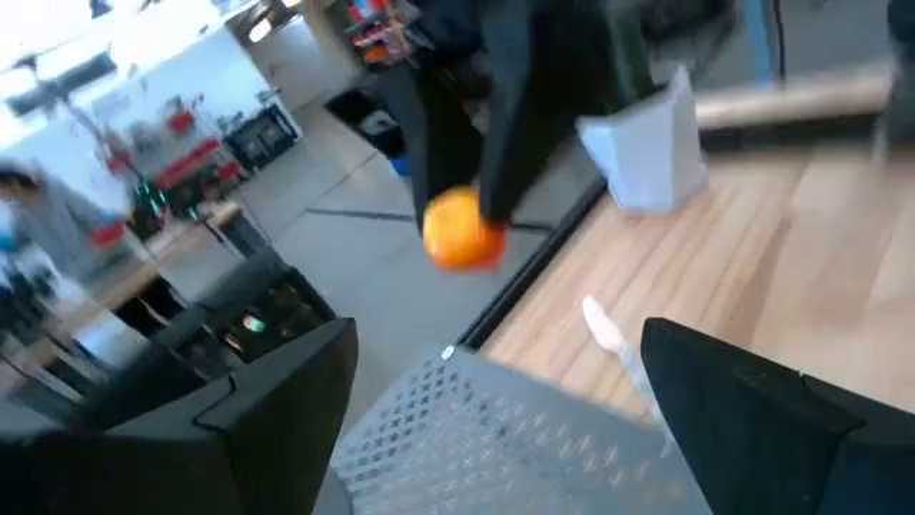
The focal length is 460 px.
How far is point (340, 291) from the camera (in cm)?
295.8
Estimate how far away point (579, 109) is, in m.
0.182
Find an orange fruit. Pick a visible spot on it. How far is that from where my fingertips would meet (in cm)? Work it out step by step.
Where the fingertips would meet: at (504, 342), depth ≈ 11.0 cm
Orange fruit: at (461, 231), depth ≈ 16.3 cm
Ahead = object depth − fingertip depth = 16.3 − 11.0 = 5.3 cm
Right of the fingertips ≈ -1.0 cm
Down from the fingertips ≈ -3.0 cm
Total distance = √(ahead² + right² + down²) = √(5.3² + (-1.0)² + (-3.0)²) = 6.2 cm
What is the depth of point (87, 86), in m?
4.201
